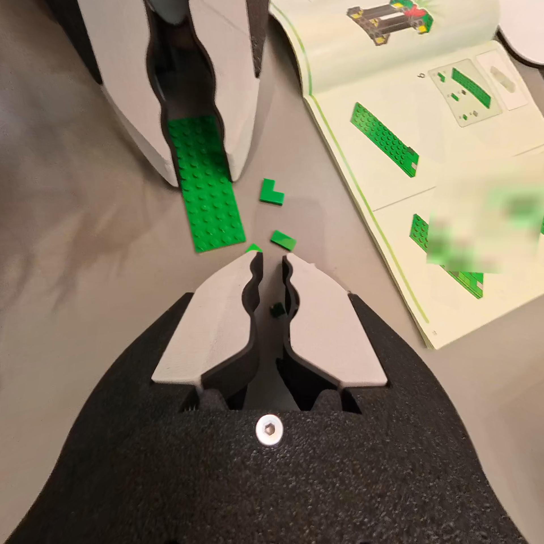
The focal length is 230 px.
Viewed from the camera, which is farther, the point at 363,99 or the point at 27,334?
the point at 363,99

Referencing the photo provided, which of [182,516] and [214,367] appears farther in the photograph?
[214,367]

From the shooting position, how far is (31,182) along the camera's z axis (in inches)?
5.80

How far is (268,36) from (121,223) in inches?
7.25

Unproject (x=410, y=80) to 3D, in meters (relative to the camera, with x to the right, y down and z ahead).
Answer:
(0.109, -0.150, 0.179)

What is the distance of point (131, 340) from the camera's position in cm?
13.5

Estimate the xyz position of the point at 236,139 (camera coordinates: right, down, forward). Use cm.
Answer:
(-2.1, -7.8, 13.4)

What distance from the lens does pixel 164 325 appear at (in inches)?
3.12

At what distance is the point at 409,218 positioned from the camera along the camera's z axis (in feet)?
0.523

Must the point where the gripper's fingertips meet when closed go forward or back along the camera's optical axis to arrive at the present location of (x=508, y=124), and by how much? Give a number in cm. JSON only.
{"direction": "forward", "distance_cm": 3.5}

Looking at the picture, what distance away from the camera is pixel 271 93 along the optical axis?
6.75 inches

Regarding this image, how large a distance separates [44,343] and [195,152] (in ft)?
0.486

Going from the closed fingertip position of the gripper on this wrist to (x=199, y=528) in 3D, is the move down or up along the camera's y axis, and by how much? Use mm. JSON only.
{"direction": "down", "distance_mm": 52}

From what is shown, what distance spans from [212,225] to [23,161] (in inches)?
5.16

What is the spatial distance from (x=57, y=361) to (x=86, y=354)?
0.051ft

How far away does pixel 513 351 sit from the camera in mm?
150

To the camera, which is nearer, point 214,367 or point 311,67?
point 214,367

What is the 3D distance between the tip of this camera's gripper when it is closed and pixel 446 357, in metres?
0.129

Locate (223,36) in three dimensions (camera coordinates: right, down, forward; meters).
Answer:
(-0.023, -0.114, 0.111)

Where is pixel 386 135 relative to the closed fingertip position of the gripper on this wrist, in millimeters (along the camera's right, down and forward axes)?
(85, -92, 26)

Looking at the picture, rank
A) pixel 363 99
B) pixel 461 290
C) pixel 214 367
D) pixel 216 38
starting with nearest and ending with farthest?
pixel 214 367 < pixel 216 38 < pixel 461 290 < pixel 363 99

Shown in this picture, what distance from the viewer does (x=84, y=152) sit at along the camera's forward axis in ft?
0.504

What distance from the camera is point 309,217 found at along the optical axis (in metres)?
0.156

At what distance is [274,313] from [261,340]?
1.8 centimetres

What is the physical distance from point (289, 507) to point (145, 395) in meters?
0.042

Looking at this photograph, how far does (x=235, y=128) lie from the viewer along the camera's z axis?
13.1 centimetres

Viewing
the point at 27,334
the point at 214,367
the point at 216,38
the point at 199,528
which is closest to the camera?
the point at 199,528
